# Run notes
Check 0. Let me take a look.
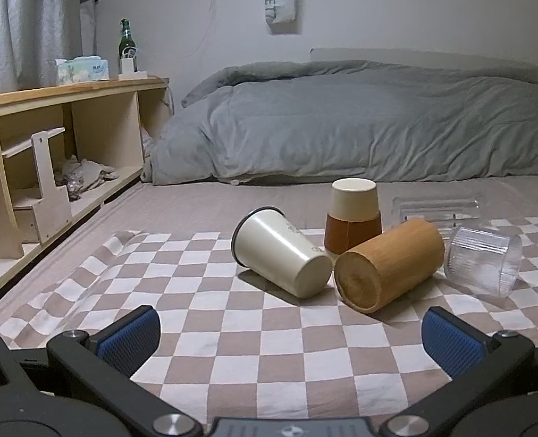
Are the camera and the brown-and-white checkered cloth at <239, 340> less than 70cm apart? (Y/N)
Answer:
Y
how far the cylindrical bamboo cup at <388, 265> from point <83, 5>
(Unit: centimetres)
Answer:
152.2
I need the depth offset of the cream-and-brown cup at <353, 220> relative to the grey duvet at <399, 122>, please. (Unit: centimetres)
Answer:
-68.3
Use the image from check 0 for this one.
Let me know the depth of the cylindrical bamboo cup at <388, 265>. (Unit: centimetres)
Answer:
37.4
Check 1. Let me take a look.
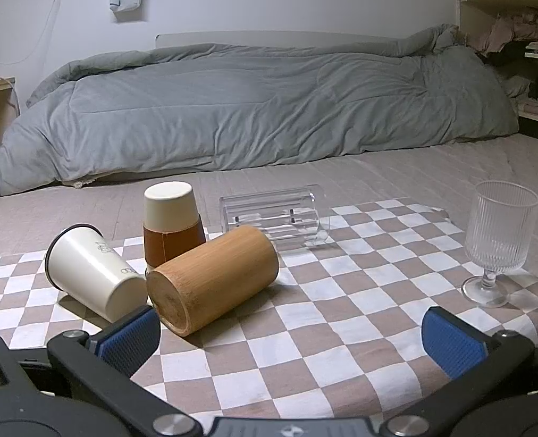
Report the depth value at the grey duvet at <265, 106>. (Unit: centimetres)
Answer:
116.1
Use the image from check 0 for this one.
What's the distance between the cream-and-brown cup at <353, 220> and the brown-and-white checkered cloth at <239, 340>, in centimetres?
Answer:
19.6
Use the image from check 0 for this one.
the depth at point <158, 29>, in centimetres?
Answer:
140.3
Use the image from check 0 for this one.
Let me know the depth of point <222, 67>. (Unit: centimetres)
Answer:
145.0
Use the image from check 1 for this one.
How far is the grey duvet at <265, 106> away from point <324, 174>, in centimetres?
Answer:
29.7
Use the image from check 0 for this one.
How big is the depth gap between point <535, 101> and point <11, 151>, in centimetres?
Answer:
61.6
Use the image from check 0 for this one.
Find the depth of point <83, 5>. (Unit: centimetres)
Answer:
127.8
